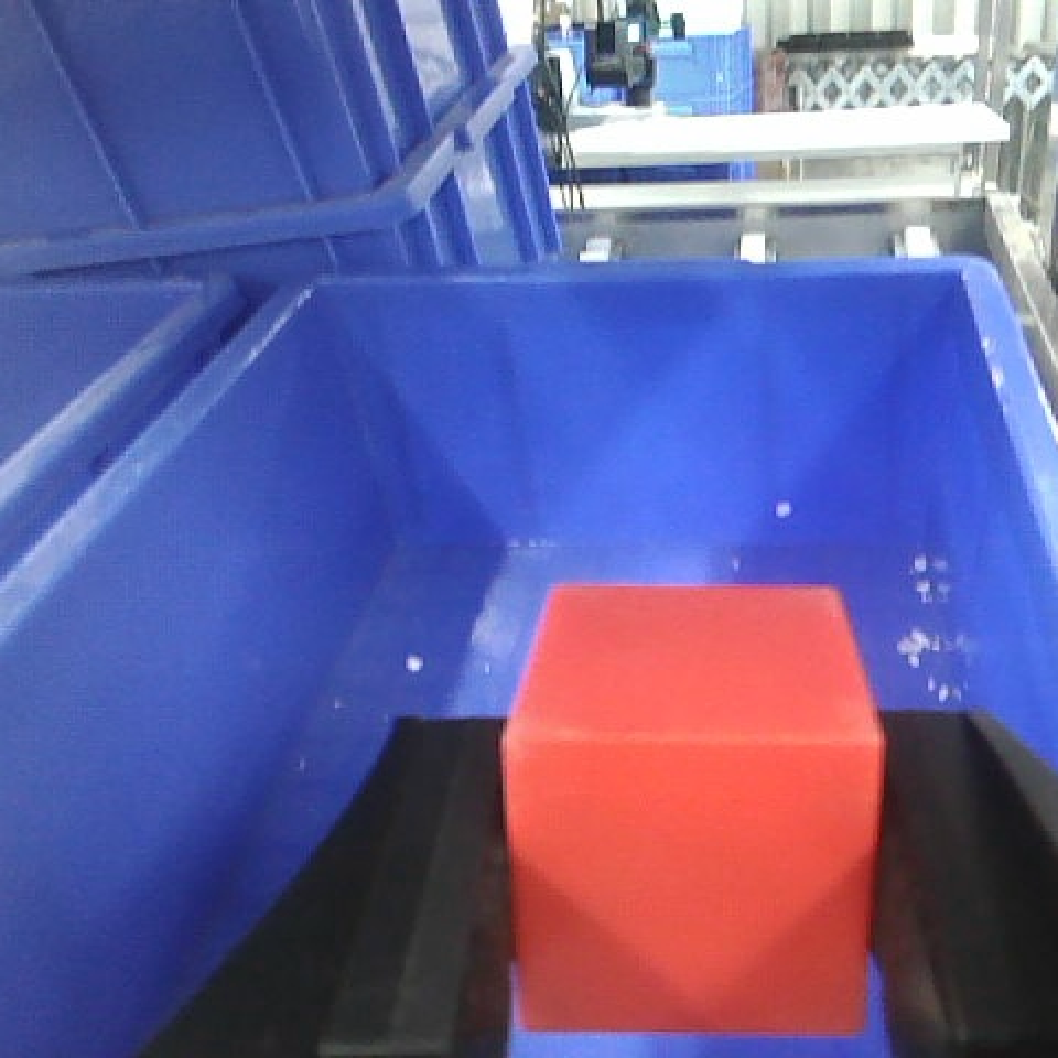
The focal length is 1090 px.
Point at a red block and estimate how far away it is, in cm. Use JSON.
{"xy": [695, 748], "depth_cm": 10.1}
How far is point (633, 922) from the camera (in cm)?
10.8
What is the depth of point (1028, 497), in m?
0.357
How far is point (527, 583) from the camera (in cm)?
59.2
